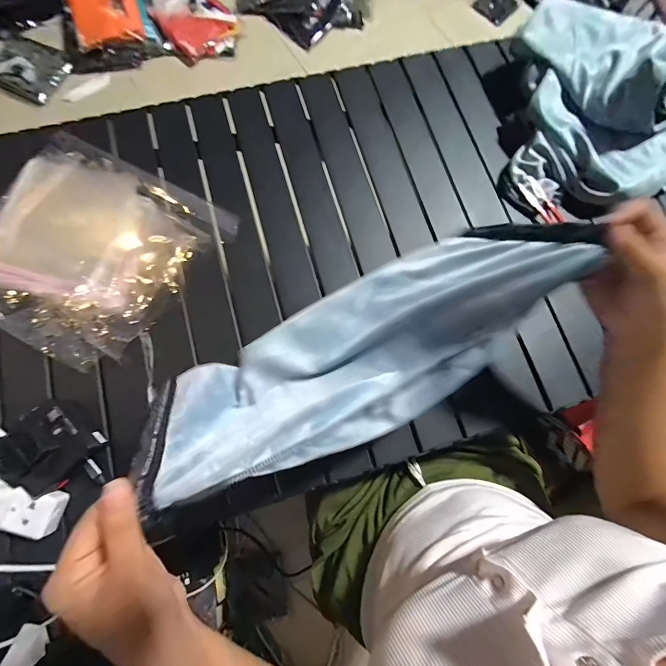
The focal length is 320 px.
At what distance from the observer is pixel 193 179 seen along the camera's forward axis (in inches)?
18.37

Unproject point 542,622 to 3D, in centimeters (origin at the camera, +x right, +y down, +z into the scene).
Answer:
(12.0, 16.6, 18.6)

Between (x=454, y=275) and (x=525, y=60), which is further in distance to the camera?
(x=525, y=60)

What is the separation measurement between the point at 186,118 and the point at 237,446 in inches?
19.85

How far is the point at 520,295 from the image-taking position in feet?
0.930

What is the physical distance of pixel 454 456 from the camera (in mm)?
443

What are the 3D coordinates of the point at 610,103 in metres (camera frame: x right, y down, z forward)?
(0.372, -0.307, 0.434)

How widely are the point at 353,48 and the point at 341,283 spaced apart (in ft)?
3.850

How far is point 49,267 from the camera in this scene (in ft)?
1.352

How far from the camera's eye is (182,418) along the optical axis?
298 mm

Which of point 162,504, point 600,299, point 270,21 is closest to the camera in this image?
point 162,504

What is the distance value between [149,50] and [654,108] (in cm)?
133.0

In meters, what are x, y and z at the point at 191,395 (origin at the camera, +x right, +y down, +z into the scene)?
(-0.143, 0.064, 0.328)

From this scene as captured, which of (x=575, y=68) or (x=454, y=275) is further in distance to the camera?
(x=575, y=68)

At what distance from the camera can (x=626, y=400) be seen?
1.069 ft

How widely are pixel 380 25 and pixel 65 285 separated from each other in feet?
4.461

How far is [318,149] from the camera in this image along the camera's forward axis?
49.0 centimetres

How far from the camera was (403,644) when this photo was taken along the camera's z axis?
20.5 centimetres

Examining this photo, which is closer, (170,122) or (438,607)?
(438,607)

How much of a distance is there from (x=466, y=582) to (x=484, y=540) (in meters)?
0.084

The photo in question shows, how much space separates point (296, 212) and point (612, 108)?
44.5cm

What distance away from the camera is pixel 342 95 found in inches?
20.47

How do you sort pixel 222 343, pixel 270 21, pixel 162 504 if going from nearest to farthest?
pixel 162 504
pixel 222 343
pixel 270 21
